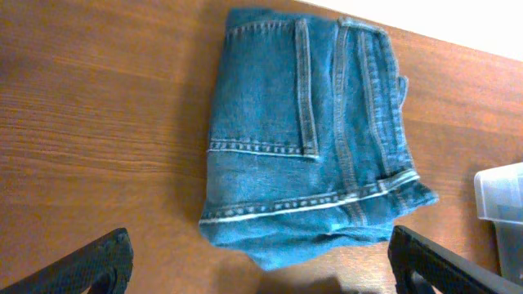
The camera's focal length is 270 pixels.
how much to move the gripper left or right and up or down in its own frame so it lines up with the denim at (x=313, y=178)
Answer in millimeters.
right by 49 and down by 64
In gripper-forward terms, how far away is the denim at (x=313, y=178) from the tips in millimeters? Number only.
142
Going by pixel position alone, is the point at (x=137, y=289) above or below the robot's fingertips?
below
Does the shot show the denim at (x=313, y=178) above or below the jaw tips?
above
